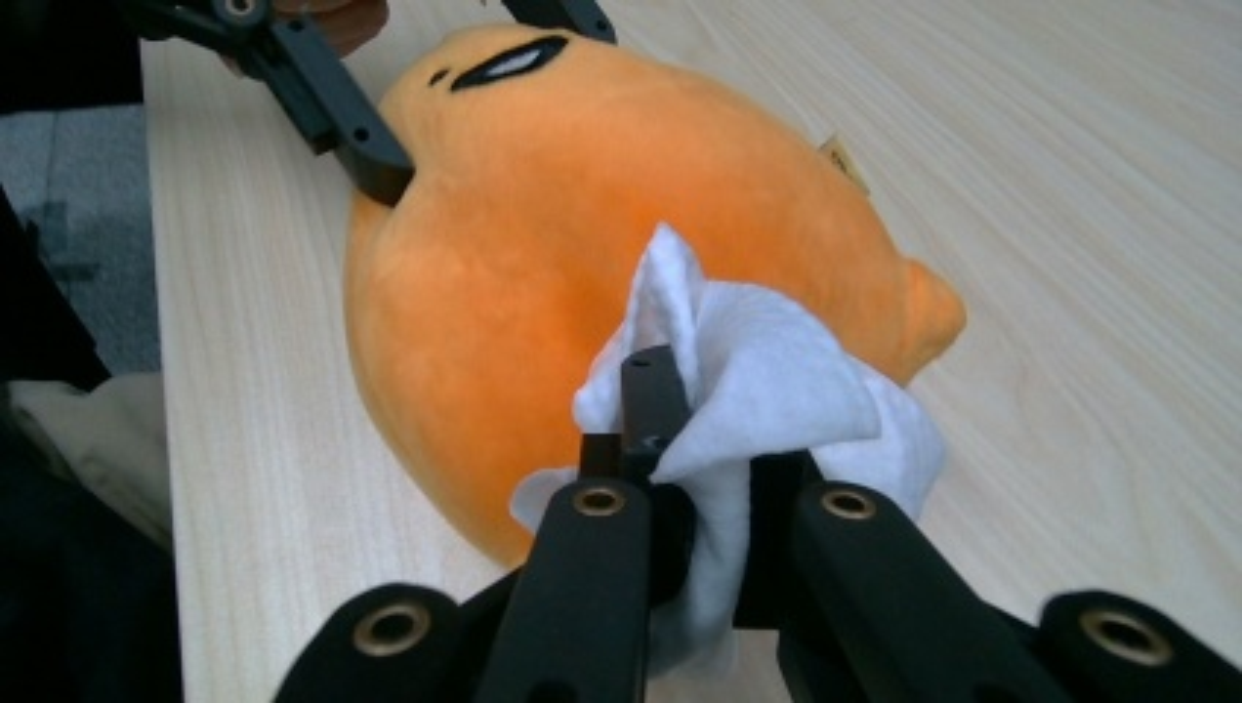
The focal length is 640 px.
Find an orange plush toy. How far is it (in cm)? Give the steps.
Pixel: (575, 142)
Opposite edges: (352, 359), (812, 148)
Apparent span = sqrt((812 - 352)^2 + (359 - 148)^2) = 506 px
True span: about 10.5 cm
Distance from the camera = focal length * true span / apparent span = 640 * 10.5 / 506 = 13.3 cm
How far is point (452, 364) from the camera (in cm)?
12.6
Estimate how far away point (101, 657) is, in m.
0.194
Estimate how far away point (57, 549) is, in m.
0.207
